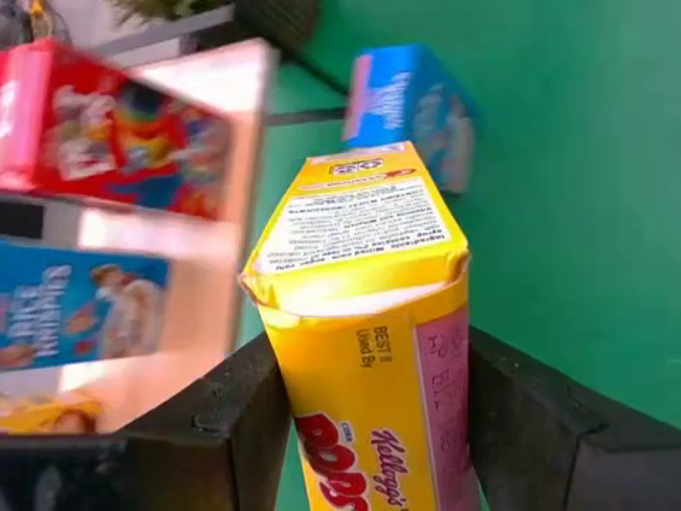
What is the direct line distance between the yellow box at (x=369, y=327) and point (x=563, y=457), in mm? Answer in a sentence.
The distance of the yellow box at (x=369, y=327) from point (x=563, y=457) is about 32 mm.

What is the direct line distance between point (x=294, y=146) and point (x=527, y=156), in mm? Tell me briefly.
The distance of point (x=294, y=146) from point (x=527, y=156) is about 227 mm.

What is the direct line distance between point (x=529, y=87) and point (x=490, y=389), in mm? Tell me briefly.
The distance of point (x=529, y=87) from point (x=490, y=389) is about 340 mm.

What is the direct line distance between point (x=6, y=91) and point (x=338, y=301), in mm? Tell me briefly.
The distance of point (x=6, y=91) from point (x=338, y=301) is about 245 mm.

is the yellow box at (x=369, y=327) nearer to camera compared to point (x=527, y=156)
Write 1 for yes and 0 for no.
1

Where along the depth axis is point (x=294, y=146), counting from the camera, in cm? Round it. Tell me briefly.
The distance from the camera to point (x=294, y=146) is 47 cm.

